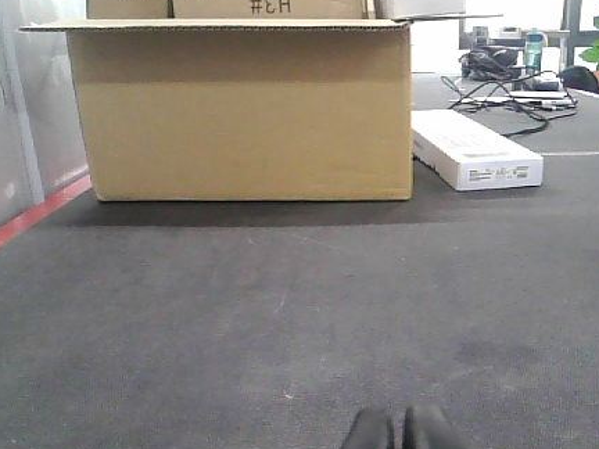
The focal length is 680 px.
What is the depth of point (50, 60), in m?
1.087
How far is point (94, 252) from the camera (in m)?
0.780
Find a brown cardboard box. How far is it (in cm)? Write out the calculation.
Location: (244, 111)
Edges: (78, 110), (411, 110)
Size in pixels = 411 - 78 = 333 px
Real size ≈ 44.2 cm
Depth = focal length · real size / size in pixels = 680 · 44.2 / 333 = 90.3 cm
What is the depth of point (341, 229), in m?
0.862
